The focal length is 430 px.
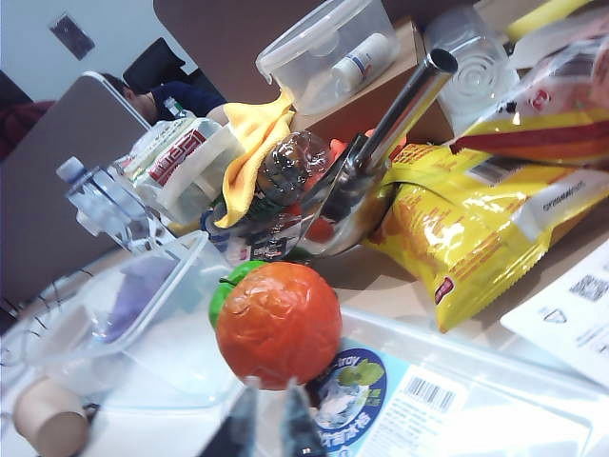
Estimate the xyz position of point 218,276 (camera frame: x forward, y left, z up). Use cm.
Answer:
(42.0, 8.9, -4.8)

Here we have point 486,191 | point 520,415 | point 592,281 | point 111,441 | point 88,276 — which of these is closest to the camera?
point 520,415

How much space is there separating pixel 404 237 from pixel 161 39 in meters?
2.030

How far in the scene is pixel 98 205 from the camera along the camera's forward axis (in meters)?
0.591

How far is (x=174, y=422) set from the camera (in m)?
0.407

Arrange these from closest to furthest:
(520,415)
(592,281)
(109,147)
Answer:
(520,415), (592,281), (109,147)

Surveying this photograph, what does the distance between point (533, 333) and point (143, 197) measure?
1.283ft

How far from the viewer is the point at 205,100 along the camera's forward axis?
1.685m

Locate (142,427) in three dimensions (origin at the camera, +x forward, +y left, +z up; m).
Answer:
(0.440, 0.170, -0.202)

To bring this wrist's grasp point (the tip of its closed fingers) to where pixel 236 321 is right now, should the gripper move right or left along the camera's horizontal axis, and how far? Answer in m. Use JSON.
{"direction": "left", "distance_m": 0.032}

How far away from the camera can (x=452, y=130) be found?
0.462 metres

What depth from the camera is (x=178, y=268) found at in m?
0.384

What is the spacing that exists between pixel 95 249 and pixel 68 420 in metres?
0.838

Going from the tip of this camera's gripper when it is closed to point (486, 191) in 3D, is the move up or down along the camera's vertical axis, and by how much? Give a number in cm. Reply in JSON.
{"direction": "up", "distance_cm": 5.8}

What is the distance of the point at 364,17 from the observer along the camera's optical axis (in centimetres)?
45.5

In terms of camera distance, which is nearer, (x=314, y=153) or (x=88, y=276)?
(x=314, y=153)

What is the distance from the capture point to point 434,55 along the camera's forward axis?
9.03 inches

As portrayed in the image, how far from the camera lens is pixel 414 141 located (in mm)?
469

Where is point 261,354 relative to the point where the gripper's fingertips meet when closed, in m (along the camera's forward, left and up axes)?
(0.139, 0.018, -0.032)

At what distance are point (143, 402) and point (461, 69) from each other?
0.461 m

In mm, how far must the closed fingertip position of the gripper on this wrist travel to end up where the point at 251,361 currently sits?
148

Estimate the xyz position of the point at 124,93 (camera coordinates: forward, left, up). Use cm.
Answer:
(162.3, 69.4, 49.7)

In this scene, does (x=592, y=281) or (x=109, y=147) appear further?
(x=109, y=147)

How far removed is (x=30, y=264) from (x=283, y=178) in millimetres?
1232

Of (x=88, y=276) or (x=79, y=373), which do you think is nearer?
(x=79, y=373)

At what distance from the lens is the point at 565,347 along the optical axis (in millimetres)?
185

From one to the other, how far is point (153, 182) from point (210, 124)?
8.8 centimetres
